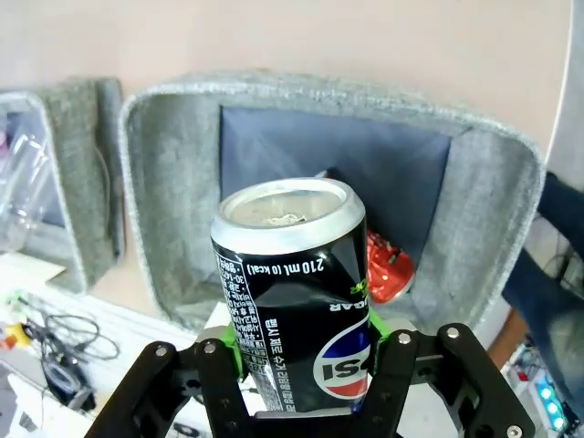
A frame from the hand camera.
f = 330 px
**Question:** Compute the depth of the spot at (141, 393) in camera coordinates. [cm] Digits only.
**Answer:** 8.3

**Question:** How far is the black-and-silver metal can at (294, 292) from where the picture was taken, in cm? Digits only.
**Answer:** 9.9

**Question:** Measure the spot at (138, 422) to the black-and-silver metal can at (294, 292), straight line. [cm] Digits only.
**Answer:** 6.1

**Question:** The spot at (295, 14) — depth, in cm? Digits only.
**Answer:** 25.0

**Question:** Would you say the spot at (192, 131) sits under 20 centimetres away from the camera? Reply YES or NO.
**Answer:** NO

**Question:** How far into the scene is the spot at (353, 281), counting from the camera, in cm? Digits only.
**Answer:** 10.1

